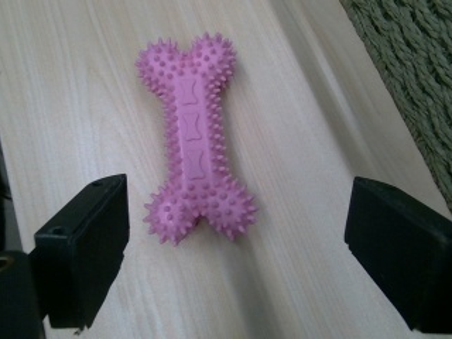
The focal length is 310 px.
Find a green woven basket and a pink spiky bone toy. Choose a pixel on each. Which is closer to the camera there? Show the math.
Green woven basket: pixel (435, 40), depth: about 14.8 cm
Pink spiky bone toy: pixel (185, 76), depth: about 17.1 cm
Depths: 14.8 < 17.1
Closer: green woven basket
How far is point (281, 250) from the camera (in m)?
0.174
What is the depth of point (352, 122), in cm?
18.7
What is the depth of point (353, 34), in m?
0.199
